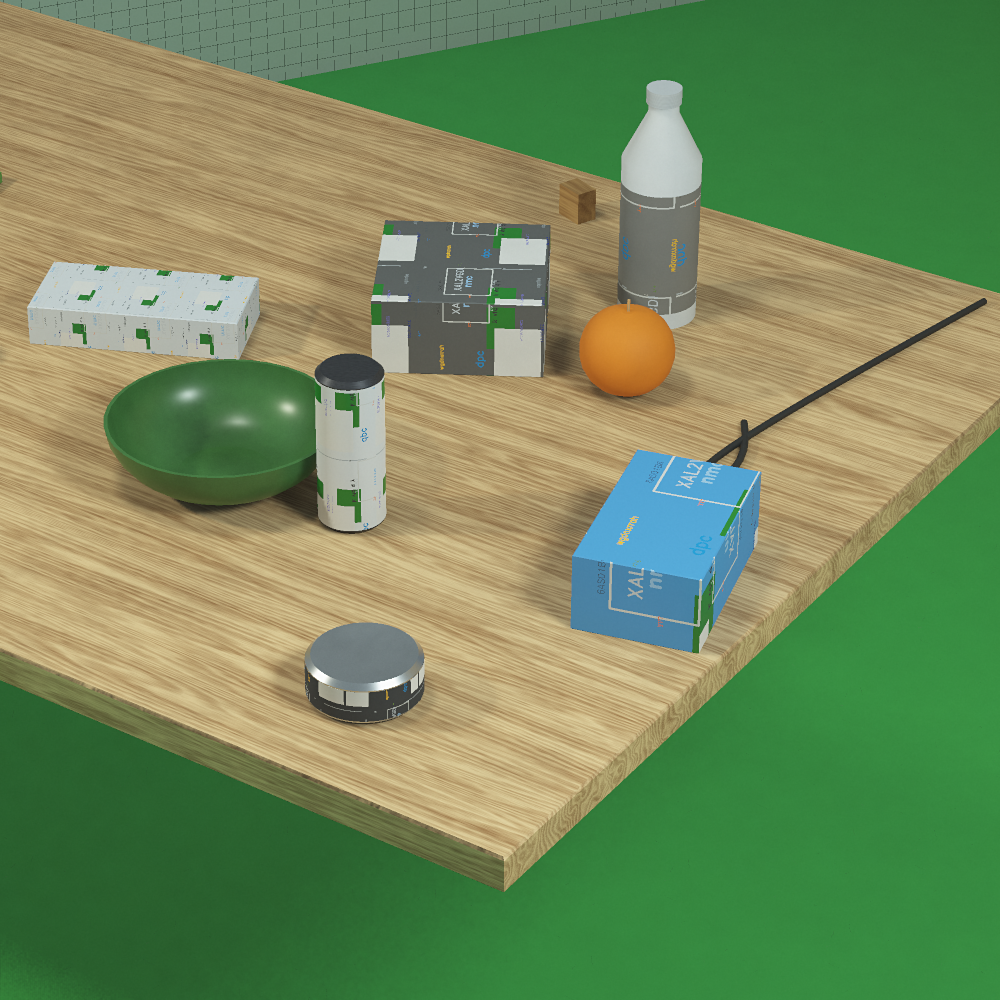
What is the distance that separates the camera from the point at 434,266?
272.7cm

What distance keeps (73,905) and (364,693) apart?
1.321m

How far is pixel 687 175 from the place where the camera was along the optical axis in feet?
8.886

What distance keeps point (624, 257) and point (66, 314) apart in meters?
0.476

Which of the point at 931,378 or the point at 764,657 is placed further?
the point at 764,657

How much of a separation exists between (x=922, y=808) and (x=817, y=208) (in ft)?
4.992

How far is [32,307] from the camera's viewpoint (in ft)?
8.954

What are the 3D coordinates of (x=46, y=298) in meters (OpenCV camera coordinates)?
(-0.384, -0.171, 2.742)

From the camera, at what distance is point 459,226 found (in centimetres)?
279.1

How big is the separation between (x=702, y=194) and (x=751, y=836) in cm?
162.1

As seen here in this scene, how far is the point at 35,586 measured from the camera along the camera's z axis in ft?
7.961

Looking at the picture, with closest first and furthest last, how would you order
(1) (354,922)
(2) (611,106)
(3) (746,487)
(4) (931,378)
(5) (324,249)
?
(3) (746,487)
(4) (931,378)
(5) (324,249)
(1) (354,922)
(2) (611,106)

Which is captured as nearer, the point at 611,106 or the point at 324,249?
the point at 324,249

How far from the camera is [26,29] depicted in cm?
331.9

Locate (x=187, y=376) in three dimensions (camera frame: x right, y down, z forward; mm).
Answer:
(-253, -100, 2614)

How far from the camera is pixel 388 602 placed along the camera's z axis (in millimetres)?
2412

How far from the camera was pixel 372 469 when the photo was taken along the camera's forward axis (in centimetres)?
246.6

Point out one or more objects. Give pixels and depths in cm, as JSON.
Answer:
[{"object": "bowl", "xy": [216, 430], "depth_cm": 261.0}]
